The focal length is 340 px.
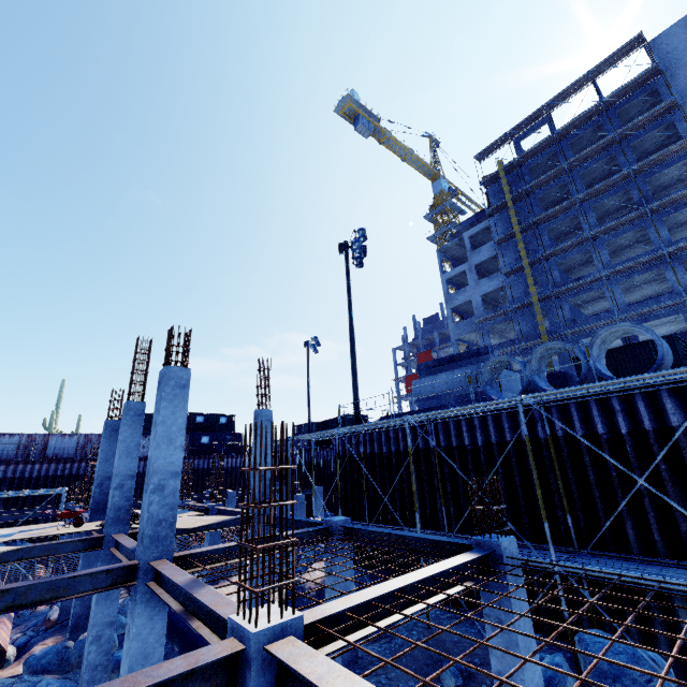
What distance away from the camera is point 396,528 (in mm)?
13836

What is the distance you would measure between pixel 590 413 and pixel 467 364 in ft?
25.0

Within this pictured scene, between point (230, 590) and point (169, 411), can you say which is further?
point (230, 590)

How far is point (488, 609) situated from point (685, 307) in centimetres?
3106

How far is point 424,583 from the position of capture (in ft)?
17.5

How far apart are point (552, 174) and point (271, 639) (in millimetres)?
42253

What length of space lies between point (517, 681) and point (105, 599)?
36.0ft

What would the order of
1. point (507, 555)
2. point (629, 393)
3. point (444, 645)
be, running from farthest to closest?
point (444, 645) > point (629, 393) > point (507, 555)

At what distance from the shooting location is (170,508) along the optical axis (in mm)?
7512

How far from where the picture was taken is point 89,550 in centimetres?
1037

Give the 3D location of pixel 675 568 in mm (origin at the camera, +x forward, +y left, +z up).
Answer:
(7414, -7171, -4854)

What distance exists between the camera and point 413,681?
836cm

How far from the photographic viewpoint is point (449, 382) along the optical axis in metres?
16.8

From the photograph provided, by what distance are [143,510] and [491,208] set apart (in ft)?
136

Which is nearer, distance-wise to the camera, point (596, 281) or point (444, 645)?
point (444, 645)

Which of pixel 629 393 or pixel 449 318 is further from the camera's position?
pixel 449 318

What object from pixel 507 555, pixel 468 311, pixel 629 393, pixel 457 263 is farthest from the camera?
pixel 457 263

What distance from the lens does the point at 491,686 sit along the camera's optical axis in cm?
764

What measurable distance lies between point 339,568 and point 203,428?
36244 mm

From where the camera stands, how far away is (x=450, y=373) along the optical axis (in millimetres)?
16859

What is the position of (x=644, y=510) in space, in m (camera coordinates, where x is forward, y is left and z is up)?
(8.28, -7.26, -4.02)

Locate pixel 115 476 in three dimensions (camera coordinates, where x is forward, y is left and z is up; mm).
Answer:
(11070, 7351, -4272)

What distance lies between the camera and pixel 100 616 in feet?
32.5
